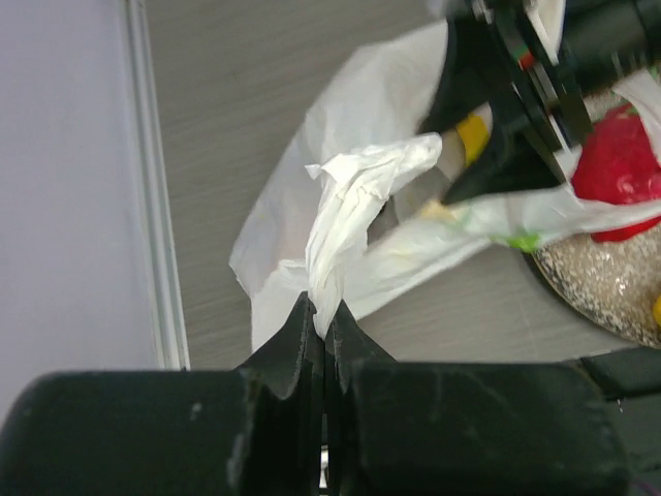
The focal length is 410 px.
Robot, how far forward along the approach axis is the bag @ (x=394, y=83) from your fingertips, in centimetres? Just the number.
21.3
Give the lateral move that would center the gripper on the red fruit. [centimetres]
23.0 right
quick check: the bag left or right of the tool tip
right
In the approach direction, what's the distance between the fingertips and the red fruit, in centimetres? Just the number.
16.6
